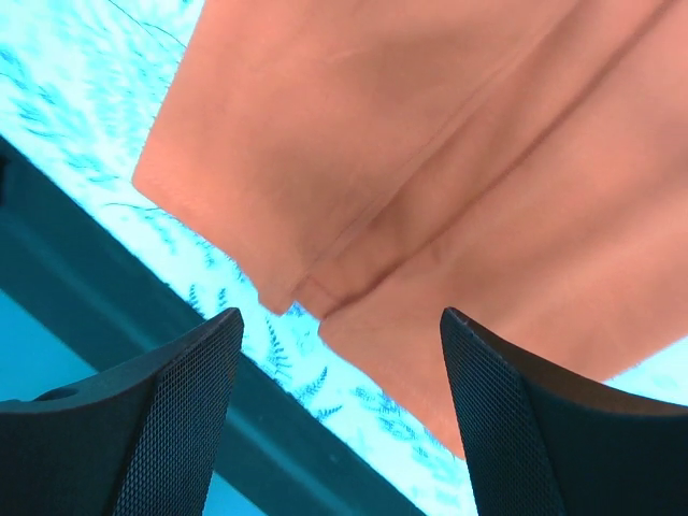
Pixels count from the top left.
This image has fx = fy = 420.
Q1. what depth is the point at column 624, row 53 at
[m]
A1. 0.133 m.

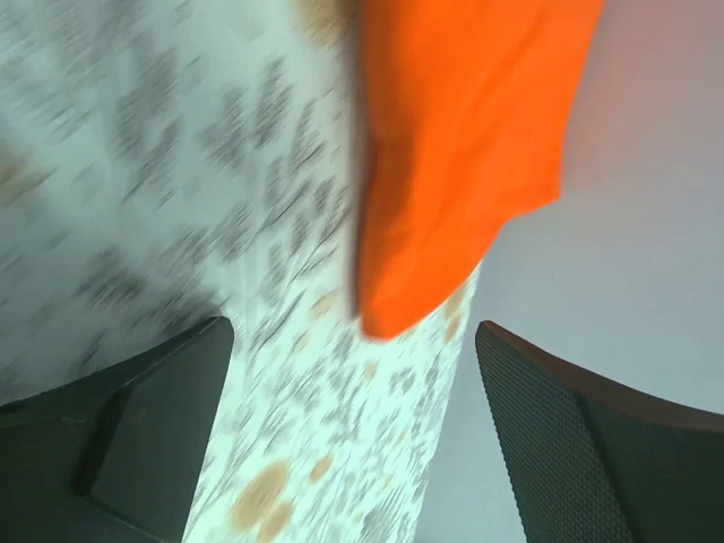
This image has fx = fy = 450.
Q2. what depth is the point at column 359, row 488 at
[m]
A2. 0.350 m.

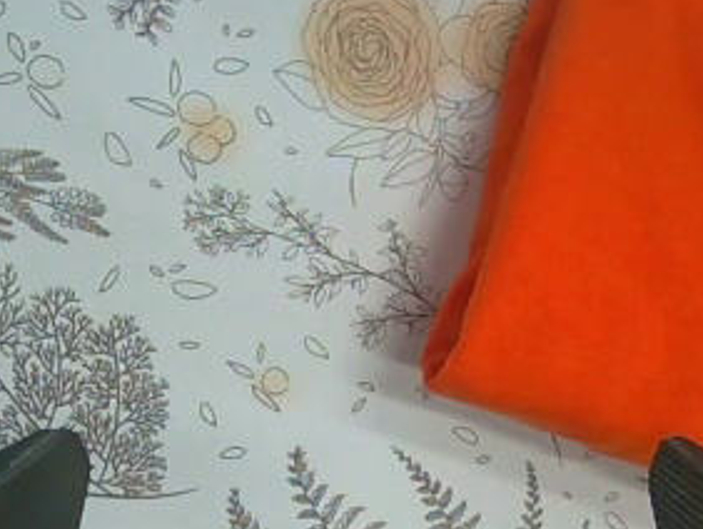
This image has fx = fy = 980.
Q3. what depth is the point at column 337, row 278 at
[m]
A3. 0.262 m.

